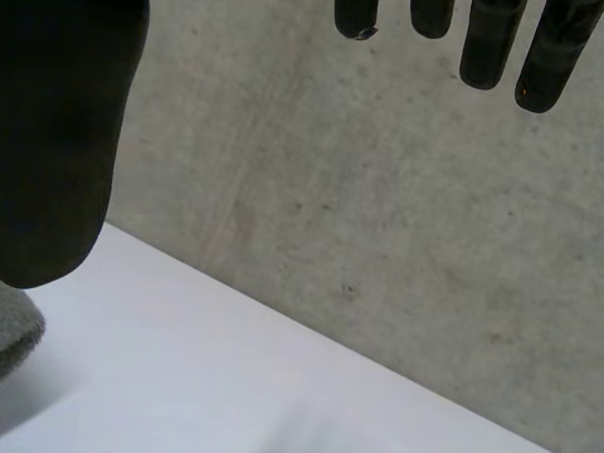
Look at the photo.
camera to the surface at 464,297 distance pls
25 inches.
In this picture, how far from the camera is the surface at 232,13?
27 inches.
From the viewpoint of this shot, is the surface at 551,366 under 51 inches away? Write 1 for yes and 0 for no.
1
